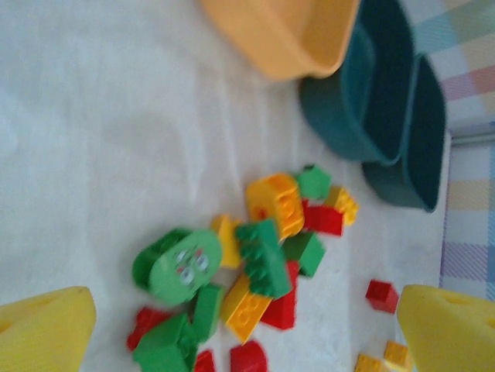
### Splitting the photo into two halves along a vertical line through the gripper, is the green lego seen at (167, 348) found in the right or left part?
Left.

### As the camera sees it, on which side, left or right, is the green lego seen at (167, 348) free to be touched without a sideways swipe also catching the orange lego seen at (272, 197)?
Left.

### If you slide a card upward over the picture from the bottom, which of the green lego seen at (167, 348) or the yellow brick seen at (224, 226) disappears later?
The yellow brick.

